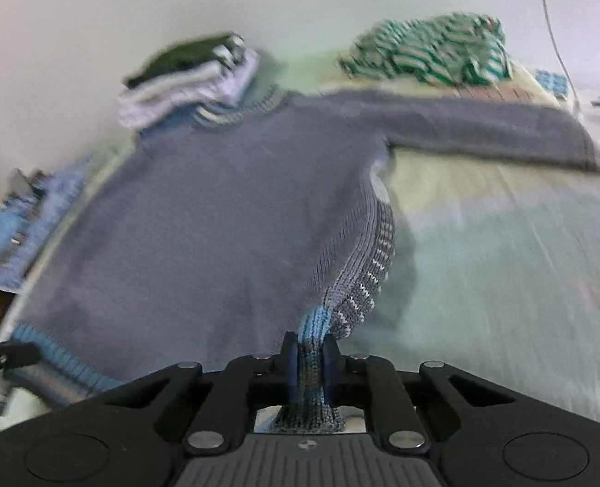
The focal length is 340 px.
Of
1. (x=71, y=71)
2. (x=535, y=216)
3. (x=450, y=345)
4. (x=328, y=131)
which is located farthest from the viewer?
(x=71, y=71)

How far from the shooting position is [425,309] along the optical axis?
0.20 metres

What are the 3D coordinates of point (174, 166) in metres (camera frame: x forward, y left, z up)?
(0.449, 0.176, 0.109)

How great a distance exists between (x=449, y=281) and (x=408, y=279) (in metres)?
0.03

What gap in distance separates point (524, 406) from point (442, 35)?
0.54 meters

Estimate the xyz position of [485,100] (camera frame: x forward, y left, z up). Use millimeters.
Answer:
(321, -208, 164)

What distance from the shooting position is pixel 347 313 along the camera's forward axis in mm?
155

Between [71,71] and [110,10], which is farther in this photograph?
[71,71]

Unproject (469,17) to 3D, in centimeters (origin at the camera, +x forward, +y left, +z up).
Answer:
(40.3, -26.2, 36.1)

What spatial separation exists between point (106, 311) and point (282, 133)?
27.7 centimetres

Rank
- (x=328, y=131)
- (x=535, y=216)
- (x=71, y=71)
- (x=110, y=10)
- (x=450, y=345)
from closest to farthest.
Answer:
(x=450, y=345)
(x=535, y=216)
(x=328, y=131)
(x=110, y=10)
(x=71, y=71)

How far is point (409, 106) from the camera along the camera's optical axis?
334 millimetres

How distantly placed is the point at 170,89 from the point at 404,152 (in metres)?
0.42

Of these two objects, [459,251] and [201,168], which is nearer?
[459,251]

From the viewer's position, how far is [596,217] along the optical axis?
7.43 inches

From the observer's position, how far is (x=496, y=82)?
36.2 centimetres

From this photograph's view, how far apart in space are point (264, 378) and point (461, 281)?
160mm

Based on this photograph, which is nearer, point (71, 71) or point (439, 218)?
point (439, 218)

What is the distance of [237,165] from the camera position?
1.261ft

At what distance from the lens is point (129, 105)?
541 millimetres

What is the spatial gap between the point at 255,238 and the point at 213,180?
13.5cm

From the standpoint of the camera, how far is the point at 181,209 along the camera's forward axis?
359 mm

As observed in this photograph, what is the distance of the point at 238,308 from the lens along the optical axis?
0.755ft
